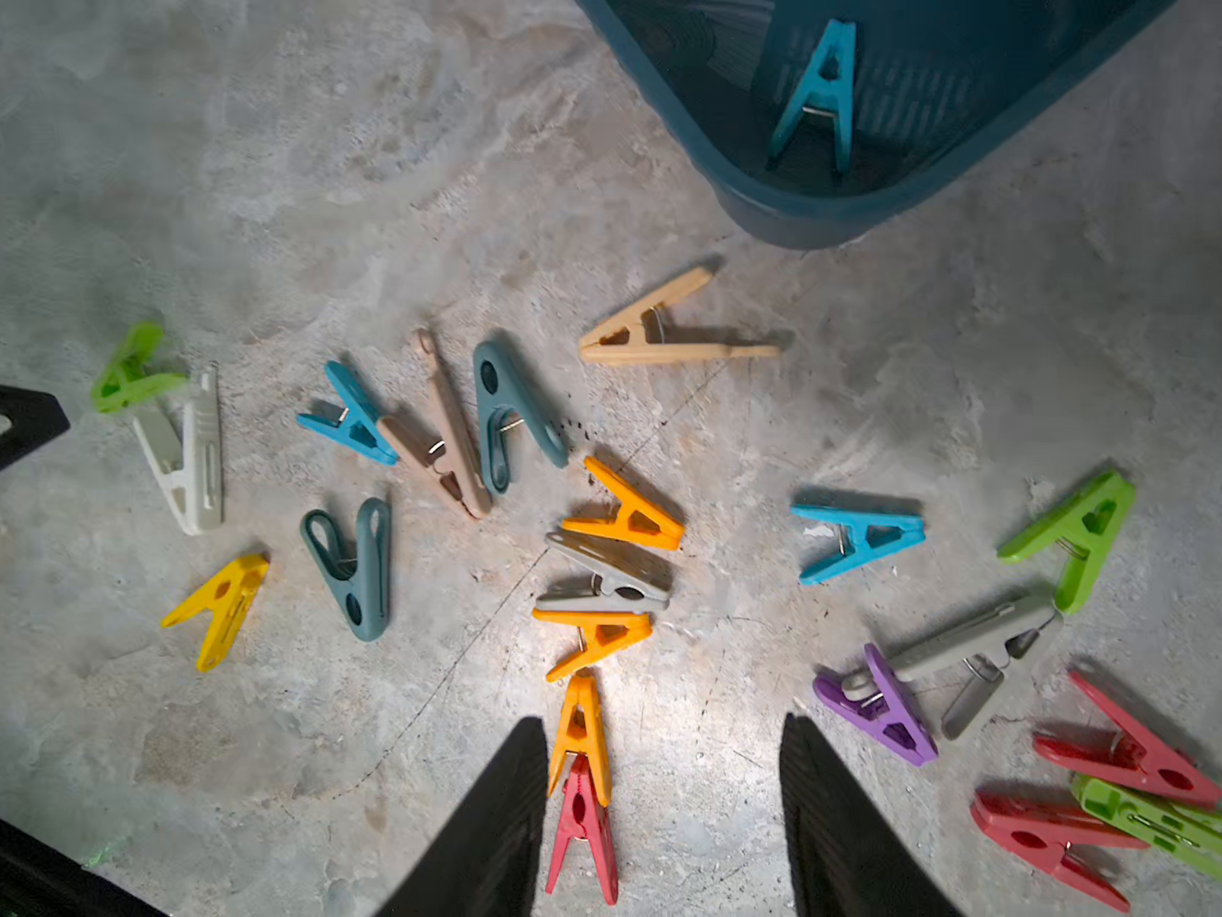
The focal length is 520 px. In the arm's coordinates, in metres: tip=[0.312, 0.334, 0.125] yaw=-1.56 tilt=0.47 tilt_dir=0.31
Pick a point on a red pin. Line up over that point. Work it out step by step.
Red pin: at (583, 832)
Spot straight below the gripper: (694, 582)
Offset right in the picture ~ -0.045 m
Offset up in the picture ~ -0.098 m
Picture right, in the arm's axes = (cos(yaw), sin(yaw)) = (cos(-1.56), sin(-1.56)) = (0.011, -1.000)
Picture up, in the arm's axes = (-sin(yaw), cos(yaw)) = (1.000, 0.011)
Move = offset right * picture right + offset up * picture up = -0.045 * (0.011, -1.000) + (-0.098) * (1.000, 0.011) = (-0.098, 0.044) m
New position = tip + move = (0.312, 0.334) + (-0.098, 0.044) = (0.214, 0.378) m
Distance to move = sqrt((-0.098)**2 + 0.044**2) = 0.107 m
Lined up before moving (within 0.02 m)? 0.107 >= 0.02, so no
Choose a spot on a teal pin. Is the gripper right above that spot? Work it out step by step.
Teal pin: at (820, 95)
Spot straight below the gripper: (694, 582)
Offset right in the picture ~ 0.048 m
Offset up in the picture ~ 0.175 m
Picture right, in the arm's axes = (cos(yaw), sin(yaw)) = (cos(-1.56), sin(-1.56)) = (0.011, -1.000)
Picture up, in the arm's axes = (-sin(yaw), cos(yaw)) = (1.000, 0.011)
Move = offset right * picture right + offset up * picture up = 0.048 * (0.011, -1.000) + 0.175 * (1.000, 0.011) = (0.176, -0.046) m
New position = tip + move = (0.312, 0.334) + (0.176, -0.046) = (0.488, 0.288) m
Distance to move = sqrt(0.176**2 + (-0.046)**2) = 0.182 m
Lined up (within 0.02 m)? 0.182 >= 0.02, so no
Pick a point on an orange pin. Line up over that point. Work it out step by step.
Orange pin: at (580, 738)
Spot straight below the gripper: (694, 582)
Offset right in the picture ~ -0.048 m
Offset up in the picture ~ -0.062 m
Picture right, in the arm's axes = (cos(yaw), sin(yaw)) = (cos(-1.56), sin(-1.56)) = (0.011, -1.000)
Picture up, in the arm's axes = (-sin(yaw), cos(yaw)) = (1.000, 0.011)
Move = offset right * picture right + offset up * picture up = -0.048 * (0.011, -1.000) + (-0.062) * (1.000, 0.011) = (-0.063, 0.047) m
New position = tip + move = (0.312, 0.334) + (-0.063, 0.047) = (0.249, 0.381) m
Distance to move = sqrt((-0.063)**2 + 0.047**2) = 0.079 m
Lined up before moving (within 0.02 m)? 0.079 >= 0.02, so no
